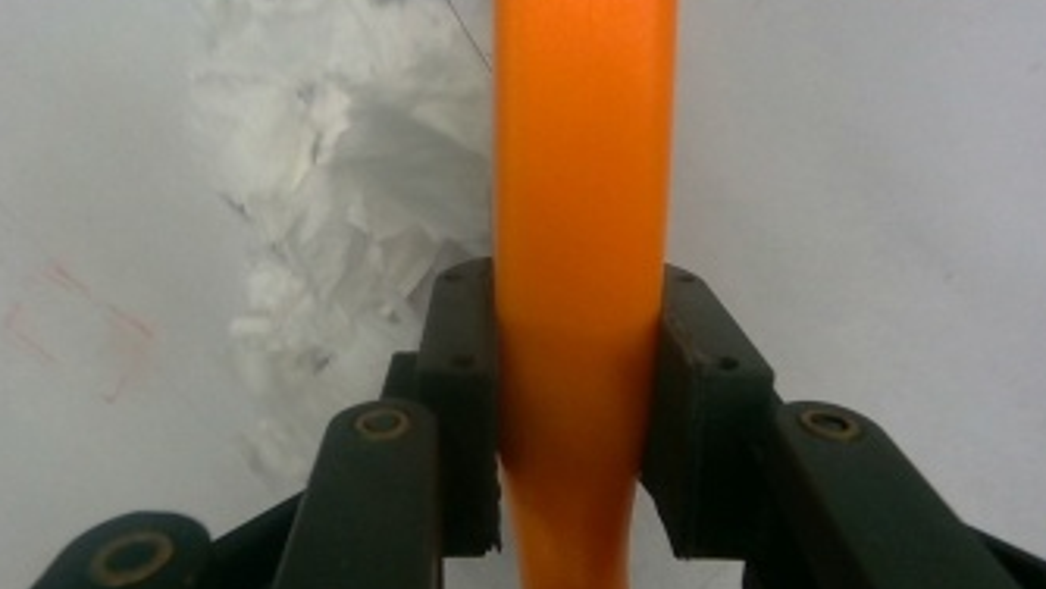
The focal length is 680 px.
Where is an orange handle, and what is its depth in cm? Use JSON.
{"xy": [587, 139], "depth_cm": 8.2}
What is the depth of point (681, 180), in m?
0.165
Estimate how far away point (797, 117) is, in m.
0.164
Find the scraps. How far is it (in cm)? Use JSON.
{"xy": [342, 170], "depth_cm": 18.4}
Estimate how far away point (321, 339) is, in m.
0.180
